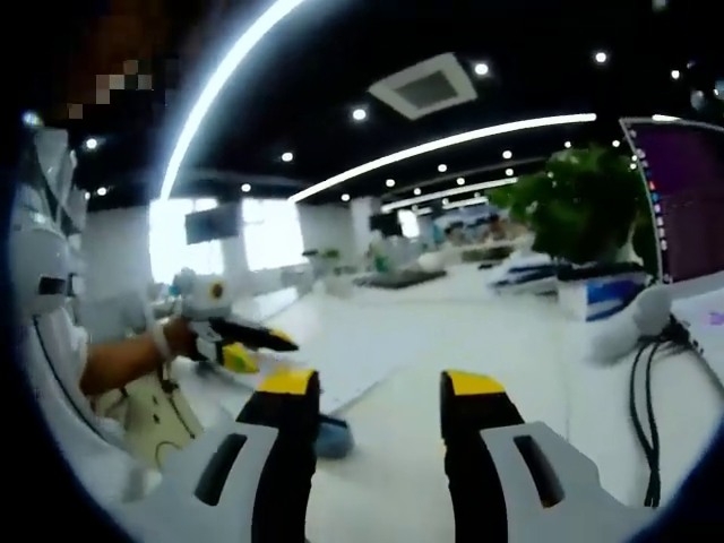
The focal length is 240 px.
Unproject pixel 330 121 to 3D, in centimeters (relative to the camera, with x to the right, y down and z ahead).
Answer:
(-64.3, -208.3, 304.0)

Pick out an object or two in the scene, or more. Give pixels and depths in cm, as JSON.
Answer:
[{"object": "paper", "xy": [339, 368], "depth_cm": 27.3}]

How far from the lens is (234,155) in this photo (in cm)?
325.4

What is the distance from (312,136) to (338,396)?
391.0 cm

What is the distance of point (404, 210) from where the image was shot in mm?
5255

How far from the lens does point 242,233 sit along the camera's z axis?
426.9cm

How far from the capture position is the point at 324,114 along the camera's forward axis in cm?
282.9

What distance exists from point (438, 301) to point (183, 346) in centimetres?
50.3

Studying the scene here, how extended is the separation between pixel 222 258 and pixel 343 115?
3.269 m

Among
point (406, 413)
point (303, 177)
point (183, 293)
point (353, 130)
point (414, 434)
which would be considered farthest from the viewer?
point (303, 177)

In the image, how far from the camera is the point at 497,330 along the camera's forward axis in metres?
0.291

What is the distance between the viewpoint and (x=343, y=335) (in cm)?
39.6

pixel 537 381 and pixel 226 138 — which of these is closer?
pixel 537 381

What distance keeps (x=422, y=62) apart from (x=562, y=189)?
2.410 m

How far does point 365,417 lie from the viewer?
0.555 feet

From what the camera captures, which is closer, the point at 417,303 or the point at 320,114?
the point at 417,303

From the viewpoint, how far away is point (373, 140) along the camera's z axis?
12.385 feet

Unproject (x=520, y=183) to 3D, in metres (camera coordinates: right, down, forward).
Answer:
(0.282, -0.155, 0.386)
